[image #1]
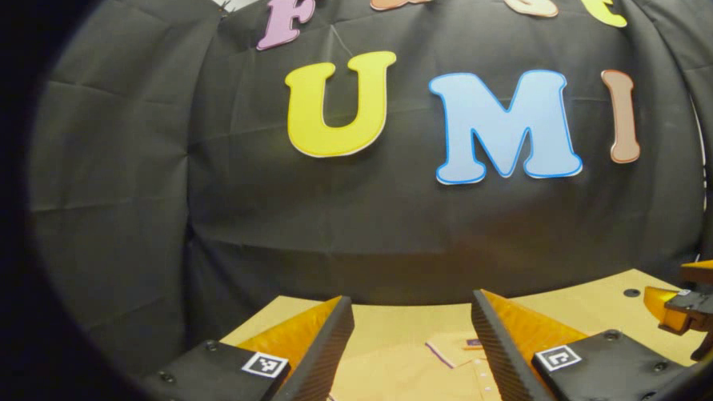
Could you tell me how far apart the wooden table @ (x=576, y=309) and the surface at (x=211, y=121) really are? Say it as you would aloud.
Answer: One hundred thirty-five centimetres
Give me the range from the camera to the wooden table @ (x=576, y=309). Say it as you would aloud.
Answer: Thirty-nine centimetres
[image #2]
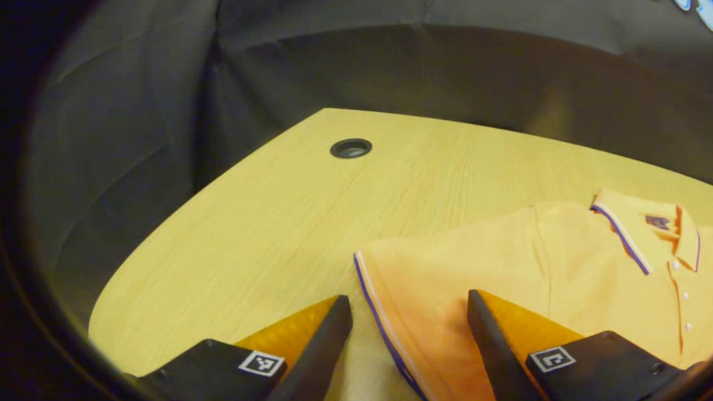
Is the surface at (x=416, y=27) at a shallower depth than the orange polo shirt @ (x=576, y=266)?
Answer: Nope
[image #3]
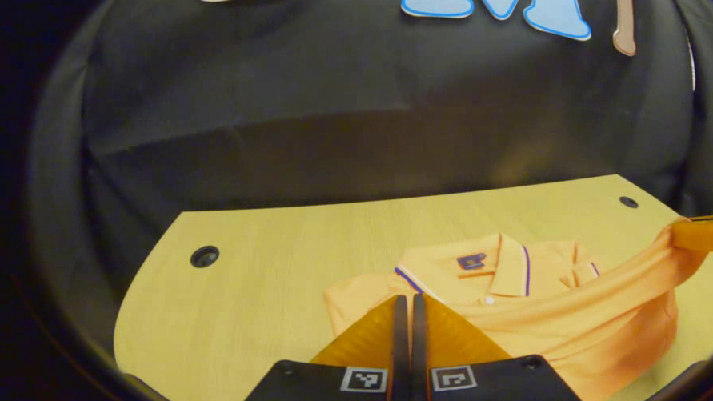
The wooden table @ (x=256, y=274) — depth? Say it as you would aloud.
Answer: Thirty-three centimetres
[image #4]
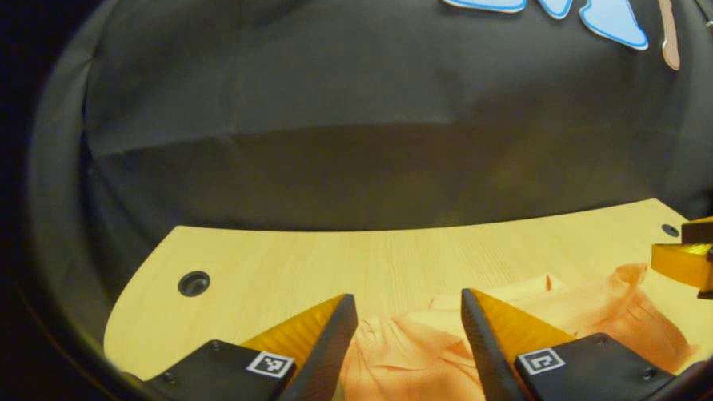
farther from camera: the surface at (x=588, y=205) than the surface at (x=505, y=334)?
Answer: Yep
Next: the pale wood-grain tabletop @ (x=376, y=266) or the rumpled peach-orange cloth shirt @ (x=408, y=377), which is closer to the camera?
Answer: The rumpled peach-orange cloth shirt
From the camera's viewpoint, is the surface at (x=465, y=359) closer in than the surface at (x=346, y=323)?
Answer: Nope
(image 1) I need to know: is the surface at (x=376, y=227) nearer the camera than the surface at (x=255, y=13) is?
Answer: Yep
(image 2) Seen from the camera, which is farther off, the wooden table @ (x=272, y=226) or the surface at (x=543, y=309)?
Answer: The wooden table @ (x=272, y=226)
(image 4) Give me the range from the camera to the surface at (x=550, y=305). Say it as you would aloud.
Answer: Nineteen centimetres
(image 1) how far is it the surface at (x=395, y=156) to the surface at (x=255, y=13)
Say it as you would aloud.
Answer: One hundred eleven centimetres
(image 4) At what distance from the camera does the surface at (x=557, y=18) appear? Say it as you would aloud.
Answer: Eighteen centimetres
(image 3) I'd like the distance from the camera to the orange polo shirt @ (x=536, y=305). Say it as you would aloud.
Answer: Twenty centimetres
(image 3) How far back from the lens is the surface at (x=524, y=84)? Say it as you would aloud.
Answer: Thirty-three centimetres
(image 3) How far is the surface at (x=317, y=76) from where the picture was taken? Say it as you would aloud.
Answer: Thirty-six centimetres
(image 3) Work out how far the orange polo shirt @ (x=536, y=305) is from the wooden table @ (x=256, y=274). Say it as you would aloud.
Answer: Thirty-five centimetres
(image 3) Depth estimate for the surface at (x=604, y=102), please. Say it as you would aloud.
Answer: Thirty-three centimetres
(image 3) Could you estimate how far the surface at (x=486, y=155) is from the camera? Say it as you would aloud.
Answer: Forty-three centimetres
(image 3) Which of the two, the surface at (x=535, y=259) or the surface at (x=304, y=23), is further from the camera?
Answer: The surface at (x=304, y=23)
